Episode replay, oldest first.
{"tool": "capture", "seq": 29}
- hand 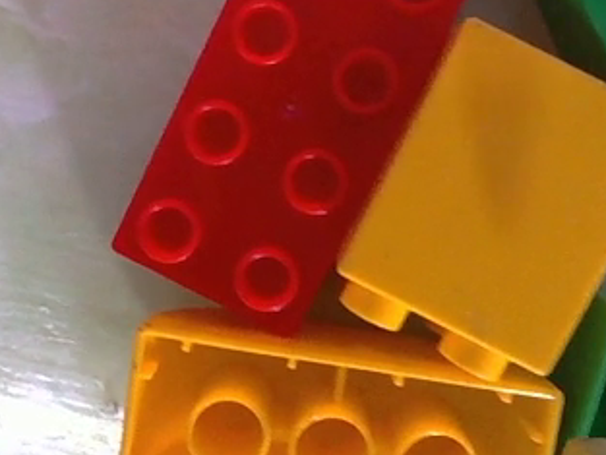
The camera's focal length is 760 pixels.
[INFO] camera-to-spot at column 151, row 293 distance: 13.6 centimeters.
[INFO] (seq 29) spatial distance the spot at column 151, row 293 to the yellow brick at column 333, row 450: 4.3 centimeters.
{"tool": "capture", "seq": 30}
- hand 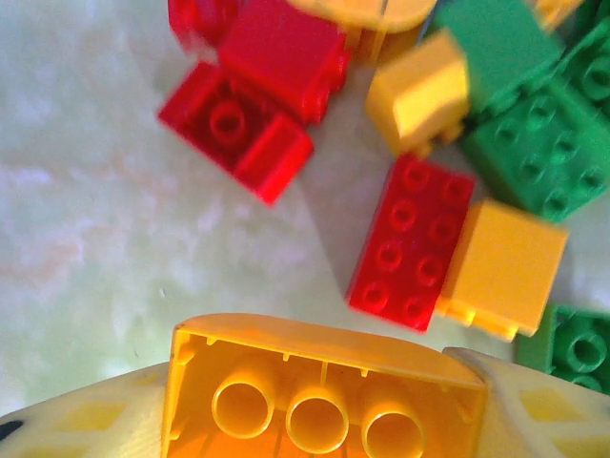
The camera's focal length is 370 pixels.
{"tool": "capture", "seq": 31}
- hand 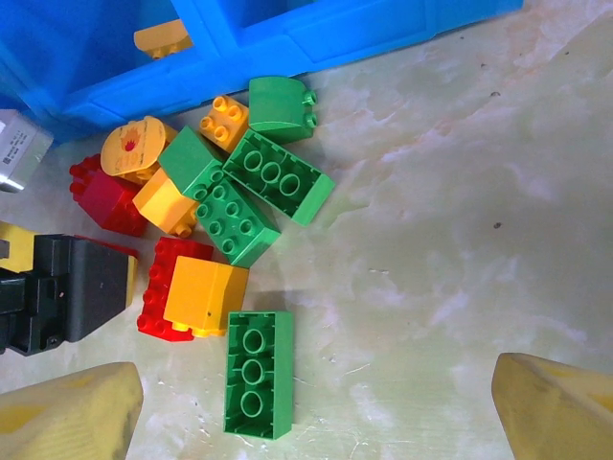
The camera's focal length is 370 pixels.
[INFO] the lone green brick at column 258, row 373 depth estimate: 20.5 centimeters.
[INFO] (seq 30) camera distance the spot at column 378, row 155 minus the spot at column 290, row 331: 8.1 centimeters.
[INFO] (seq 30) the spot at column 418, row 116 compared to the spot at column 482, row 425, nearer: The spot at column 482, row 425.
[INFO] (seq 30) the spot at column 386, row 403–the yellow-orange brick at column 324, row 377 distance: 1.3 centimeters.
